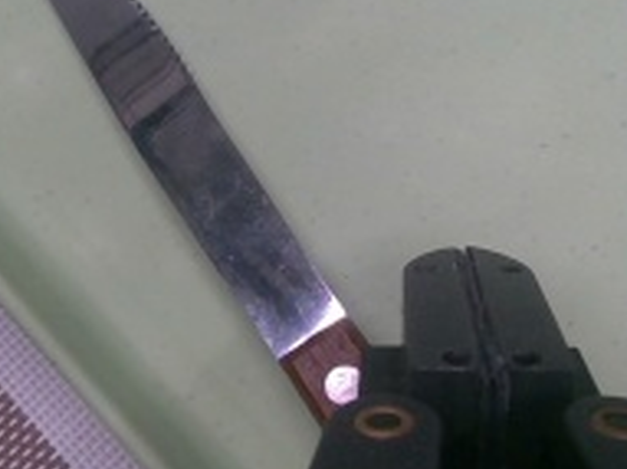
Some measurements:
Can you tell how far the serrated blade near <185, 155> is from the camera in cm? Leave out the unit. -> 13.0
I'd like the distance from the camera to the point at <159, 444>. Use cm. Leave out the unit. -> 10.7
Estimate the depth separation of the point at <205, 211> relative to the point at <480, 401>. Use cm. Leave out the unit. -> 5.1
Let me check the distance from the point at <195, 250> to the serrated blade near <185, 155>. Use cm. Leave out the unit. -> 1.7
